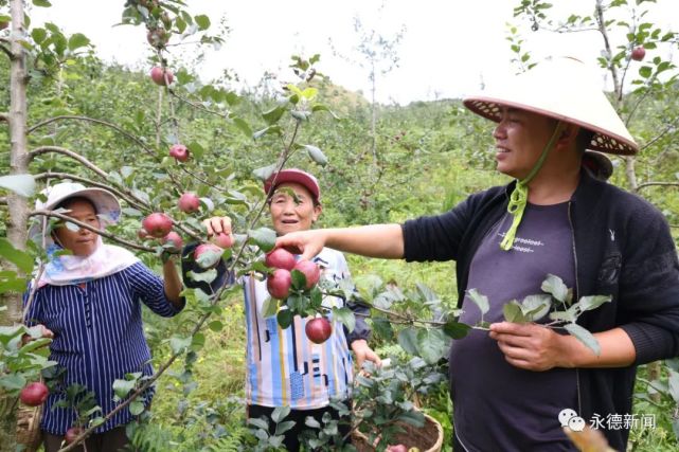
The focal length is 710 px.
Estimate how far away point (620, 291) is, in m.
1.652
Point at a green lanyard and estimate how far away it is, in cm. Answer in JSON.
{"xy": [523, 192], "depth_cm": 180.7}
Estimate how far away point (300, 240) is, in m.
1.795
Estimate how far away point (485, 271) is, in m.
1.806
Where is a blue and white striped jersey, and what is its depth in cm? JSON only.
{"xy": [99, 337], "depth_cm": 223.2}
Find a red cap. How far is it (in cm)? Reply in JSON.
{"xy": [296, 179], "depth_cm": 235.5}
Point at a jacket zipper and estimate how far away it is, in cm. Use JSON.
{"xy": [576, 293], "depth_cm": 166.0}
